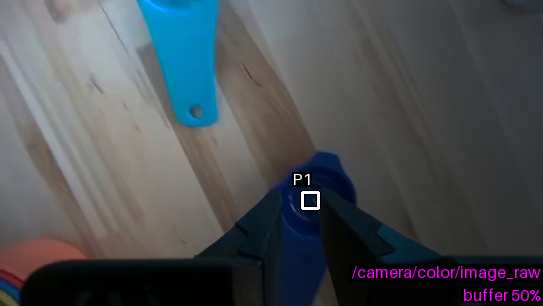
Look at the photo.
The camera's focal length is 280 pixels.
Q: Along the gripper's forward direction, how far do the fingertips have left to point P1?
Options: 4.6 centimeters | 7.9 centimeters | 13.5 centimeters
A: 7.9 centimeters
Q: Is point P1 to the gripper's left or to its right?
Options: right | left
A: right
